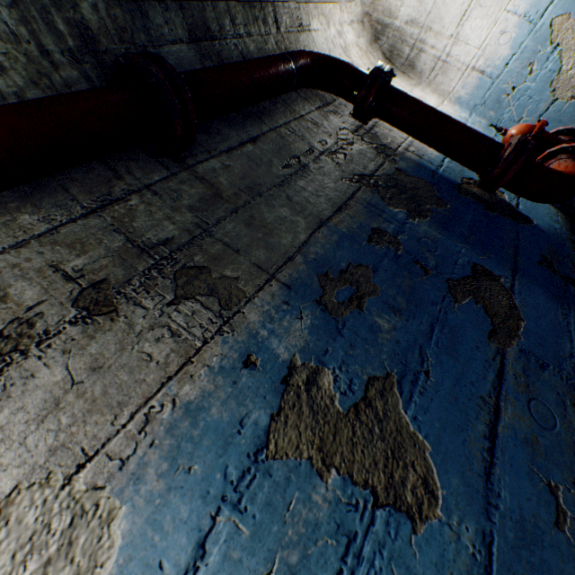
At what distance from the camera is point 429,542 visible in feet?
2.51

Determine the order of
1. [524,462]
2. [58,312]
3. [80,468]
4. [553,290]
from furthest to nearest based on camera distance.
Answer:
[553,290]
[524,462]
[58,312]
[80,468]

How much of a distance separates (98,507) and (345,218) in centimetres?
141

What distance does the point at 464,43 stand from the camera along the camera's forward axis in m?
3.16

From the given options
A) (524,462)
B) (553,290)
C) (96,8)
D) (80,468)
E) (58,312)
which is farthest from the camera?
(553,290)

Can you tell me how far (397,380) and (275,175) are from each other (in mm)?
1175

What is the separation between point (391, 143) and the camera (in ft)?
7.26

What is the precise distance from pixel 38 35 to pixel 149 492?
1.68 meters

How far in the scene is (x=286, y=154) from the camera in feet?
5.61

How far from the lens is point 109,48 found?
1.33m

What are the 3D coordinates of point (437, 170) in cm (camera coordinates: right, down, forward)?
(112, -88, 215)

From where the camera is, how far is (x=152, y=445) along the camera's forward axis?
2.40 ft

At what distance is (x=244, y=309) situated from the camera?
3.38ft

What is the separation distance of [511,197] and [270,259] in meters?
2.13

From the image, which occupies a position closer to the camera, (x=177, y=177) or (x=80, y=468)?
(x=80, y=468)

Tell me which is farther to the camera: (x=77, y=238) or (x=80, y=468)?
(x=77, y=238)

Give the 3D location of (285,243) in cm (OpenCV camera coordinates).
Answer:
(-1, -20, 128)

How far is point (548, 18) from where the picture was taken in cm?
276

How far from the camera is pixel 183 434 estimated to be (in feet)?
2.50

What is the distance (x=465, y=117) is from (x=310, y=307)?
3.36m

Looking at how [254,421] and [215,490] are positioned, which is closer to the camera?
[215,490]

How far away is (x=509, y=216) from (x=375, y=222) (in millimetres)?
1188

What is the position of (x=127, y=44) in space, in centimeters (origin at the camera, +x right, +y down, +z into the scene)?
(-77, -117, 139)
